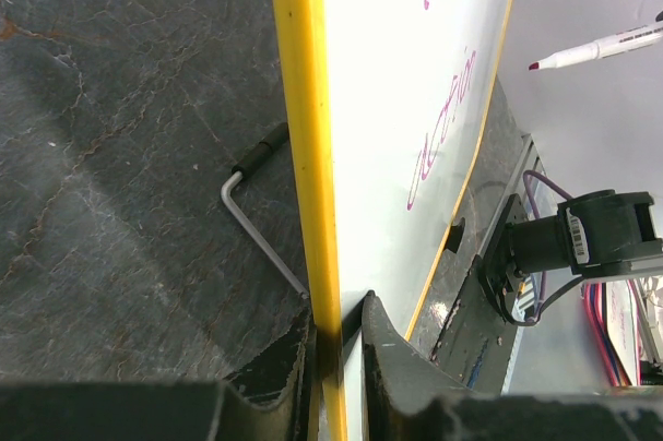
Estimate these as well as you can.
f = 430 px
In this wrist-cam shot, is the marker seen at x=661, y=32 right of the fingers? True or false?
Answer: true
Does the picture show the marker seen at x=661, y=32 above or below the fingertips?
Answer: above
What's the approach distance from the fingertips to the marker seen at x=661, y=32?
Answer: 5.6 inches
